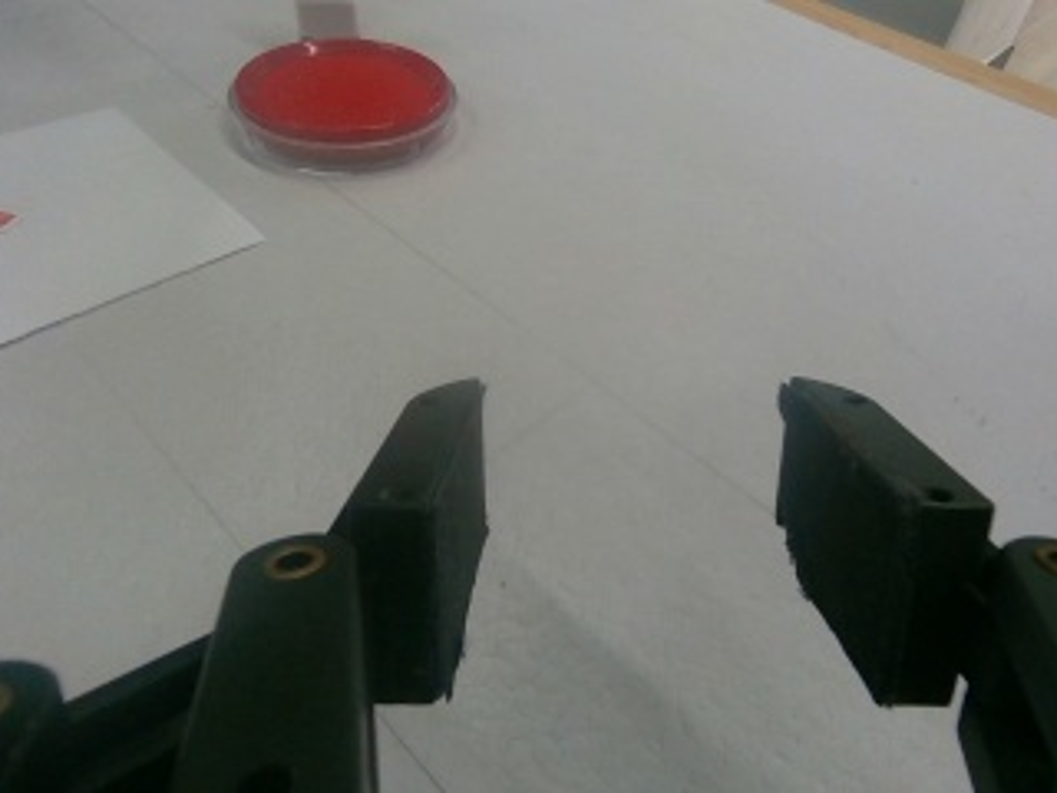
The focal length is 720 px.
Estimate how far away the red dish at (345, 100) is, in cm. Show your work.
Real size ≈ 7.5 cm
Edge pixels: (232, 104), (454, 104)
Size in pixels = 454 - 232 = 222 px
Depth = focal length × real size / size in pixels = 720 × 7.5 / 222 = 24.3 cm
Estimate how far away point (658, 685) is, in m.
0.140
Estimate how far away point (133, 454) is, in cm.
16.2
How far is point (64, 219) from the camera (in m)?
0.214
